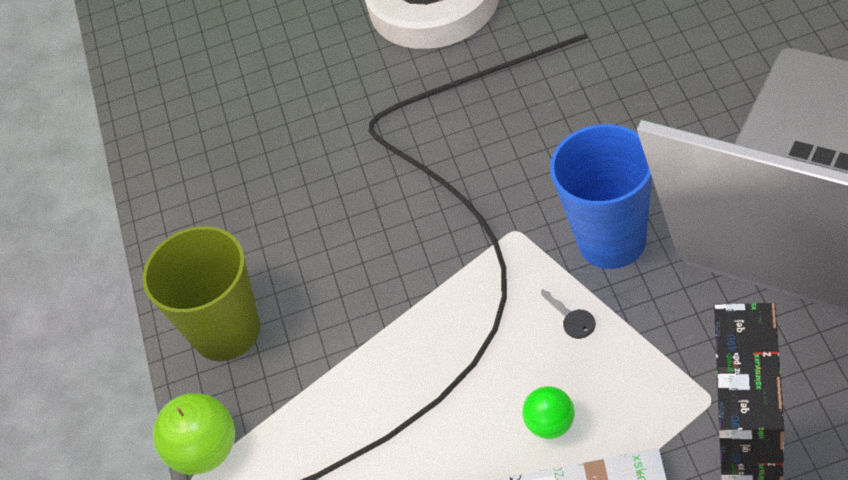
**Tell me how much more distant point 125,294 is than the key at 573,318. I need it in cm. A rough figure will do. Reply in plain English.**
Point 125,294 sits 120 centimetres further back.

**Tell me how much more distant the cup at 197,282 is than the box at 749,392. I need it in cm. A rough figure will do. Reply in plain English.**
The cup at 197,282 sits 31 centimetres further back.

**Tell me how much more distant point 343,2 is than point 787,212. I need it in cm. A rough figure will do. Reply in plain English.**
Point 343,2 sits 43 centimetres further back.

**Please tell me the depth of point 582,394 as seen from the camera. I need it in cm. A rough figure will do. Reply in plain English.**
It's about 113 centimetres away.

